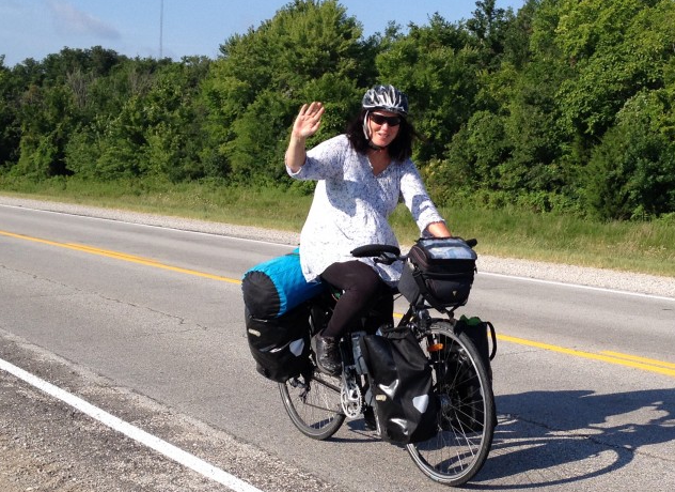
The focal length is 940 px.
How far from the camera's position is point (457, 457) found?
4973 mm

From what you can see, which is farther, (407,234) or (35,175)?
(35,175)

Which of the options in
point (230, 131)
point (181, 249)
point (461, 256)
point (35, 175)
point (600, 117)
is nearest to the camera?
point (461, 256)

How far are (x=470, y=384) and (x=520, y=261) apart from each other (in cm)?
1297

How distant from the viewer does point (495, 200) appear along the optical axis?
121 ft

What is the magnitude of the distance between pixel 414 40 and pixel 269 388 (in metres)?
40.8

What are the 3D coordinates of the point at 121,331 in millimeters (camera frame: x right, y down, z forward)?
(-2162, 847, 9448)

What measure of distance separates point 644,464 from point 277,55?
147 feet

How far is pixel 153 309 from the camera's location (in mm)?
10803

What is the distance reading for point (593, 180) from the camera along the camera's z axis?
109ft

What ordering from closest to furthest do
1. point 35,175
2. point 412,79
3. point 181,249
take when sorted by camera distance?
point 181,249
point 412,79
point 35,175

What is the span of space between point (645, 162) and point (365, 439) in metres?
29.0

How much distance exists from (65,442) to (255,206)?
29957 mm

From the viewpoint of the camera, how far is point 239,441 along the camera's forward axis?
576cm

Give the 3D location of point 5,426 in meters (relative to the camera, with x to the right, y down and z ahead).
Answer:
(-2.10, 1.14, 6.02)

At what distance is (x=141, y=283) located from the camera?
13015 millimetres

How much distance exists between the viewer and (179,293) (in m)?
12.1

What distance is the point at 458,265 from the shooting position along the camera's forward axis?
472 centimetres

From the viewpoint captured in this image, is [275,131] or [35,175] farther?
[35,175]

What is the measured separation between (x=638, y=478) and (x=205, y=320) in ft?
19.5

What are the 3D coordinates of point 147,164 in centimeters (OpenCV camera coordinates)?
(-1137, -491, 5638)

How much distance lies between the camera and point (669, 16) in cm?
3796
